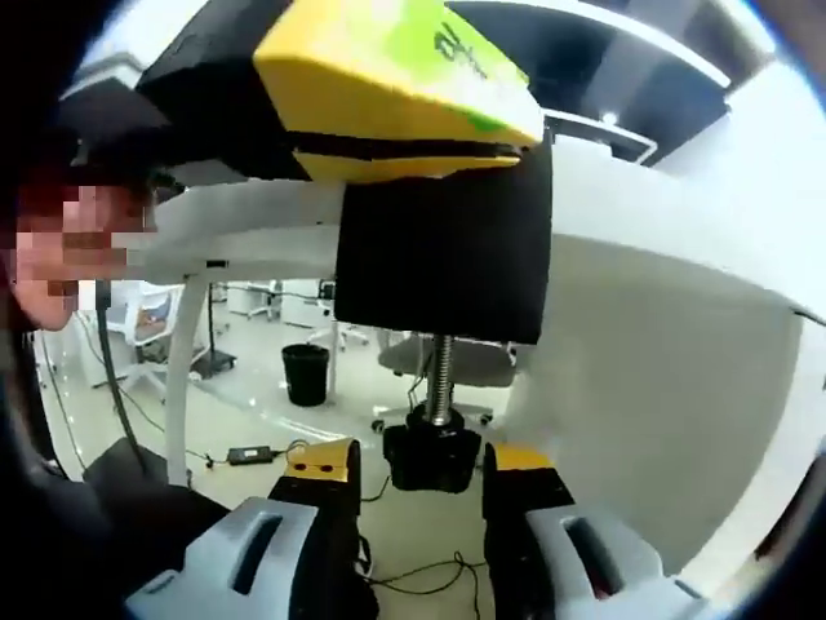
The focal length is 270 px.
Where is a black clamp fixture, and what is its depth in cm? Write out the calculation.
Position in the image: (439, 253)
Edge pixels: (336, 305), (543, 313)
Span in the image = √((543 - 336)² + (313 - 305)²) = 207 px
True span ≈ 4.7 cm
Distance from the camera = focal length · true span / span in the image = 270 · 4.7 / 207 = 6.1 cm
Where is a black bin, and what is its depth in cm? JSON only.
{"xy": [307, 375], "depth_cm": 120.5}
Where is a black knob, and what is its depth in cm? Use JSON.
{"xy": [433, 455], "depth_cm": 8.5}
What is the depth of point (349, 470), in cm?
7.5
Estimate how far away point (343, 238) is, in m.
0.061
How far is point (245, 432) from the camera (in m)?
0.868
